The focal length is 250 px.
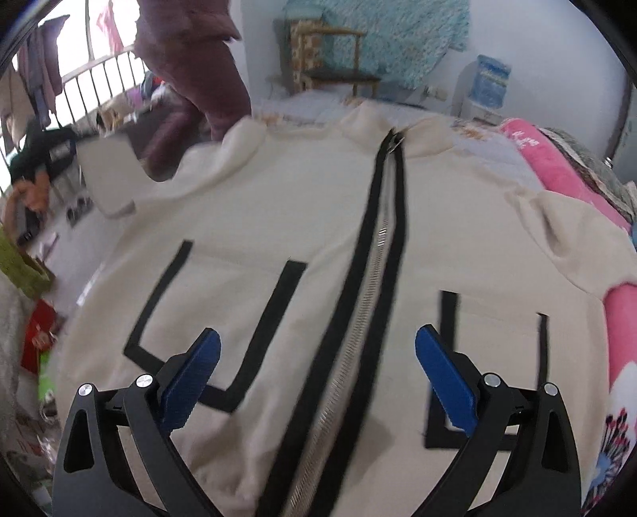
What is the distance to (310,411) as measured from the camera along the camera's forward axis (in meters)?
0.124

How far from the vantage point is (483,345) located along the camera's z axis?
0.148 metres

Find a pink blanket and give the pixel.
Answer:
(557, 167)

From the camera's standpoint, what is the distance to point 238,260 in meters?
0.200

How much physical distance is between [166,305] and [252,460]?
0.136 m

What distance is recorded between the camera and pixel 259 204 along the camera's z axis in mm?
236

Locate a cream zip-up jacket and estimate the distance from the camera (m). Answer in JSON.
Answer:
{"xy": [303, 223], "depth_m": 0.219}

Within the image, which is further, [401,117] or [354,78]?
[354,78]

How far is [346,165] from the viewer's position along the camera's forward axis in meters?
0.283

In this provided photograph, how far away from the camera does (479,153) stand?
13.83 inches

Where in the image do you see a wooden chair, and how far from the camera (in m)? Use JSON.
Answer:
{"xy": [331, 60], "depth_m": 1.394}

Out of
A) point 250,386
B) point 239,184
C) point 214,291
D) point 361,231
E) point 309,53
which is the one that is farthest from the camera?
point 309,53

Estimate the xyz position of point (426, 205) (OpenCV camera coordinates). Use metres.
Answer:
(0.117, -0.061, 0.235)

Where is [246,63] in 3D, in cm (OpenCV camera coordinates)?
(-44.6, -127.7, 113.2)

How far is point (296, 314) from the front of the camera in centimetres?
16.9

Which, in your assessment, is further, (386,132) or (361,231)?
(386,132)

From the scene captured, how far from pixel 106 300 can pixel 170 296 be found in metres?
0.077

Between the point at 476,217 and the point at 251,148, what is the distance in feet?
0.957

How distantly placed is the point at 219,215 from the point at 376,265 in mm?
156

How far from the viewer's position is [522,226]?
21.7 cm
